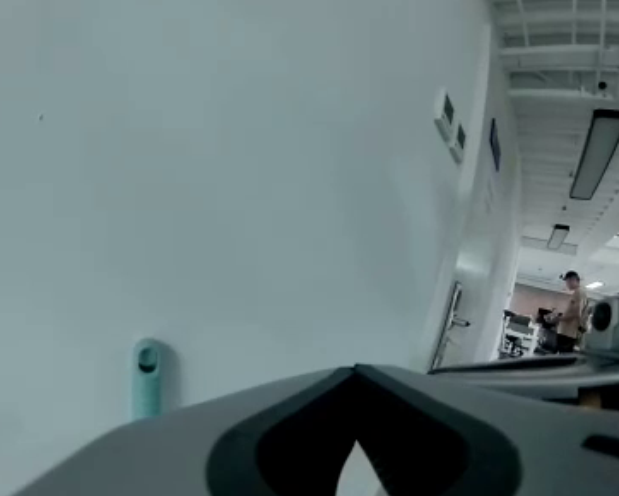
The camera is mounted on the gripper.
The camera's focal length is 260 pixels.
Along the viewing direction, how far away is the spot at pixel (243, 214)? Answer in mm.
about 234 millimetres
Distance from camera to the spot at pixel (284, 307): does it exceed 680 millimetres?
no
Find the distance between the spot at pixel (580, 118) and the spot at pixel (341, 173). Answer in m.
about 2.233 metres
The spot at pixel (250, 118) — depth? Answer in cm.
about 21.8 centimetres
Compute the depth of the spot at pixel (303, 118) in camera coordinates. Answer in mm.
about 254 millimetres
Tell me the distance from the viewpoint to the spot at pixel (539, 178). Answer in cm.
about 210.8 centimetres
